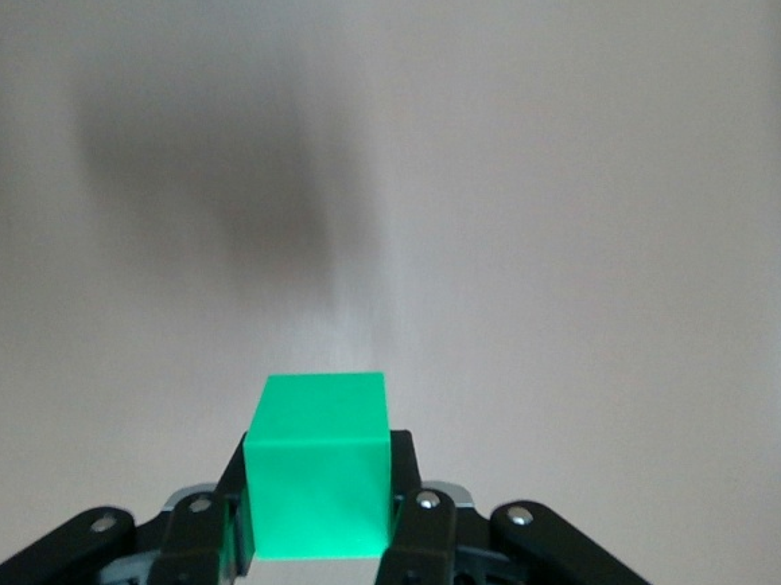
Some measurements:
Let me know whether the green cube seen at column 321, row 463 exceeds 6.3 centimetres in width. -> nope
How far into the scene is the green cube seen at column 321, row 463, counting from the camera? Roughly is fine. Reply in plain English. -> In camera coordinates, the green cube seen at column 321, row 463 has a depth of 12 centimetres.
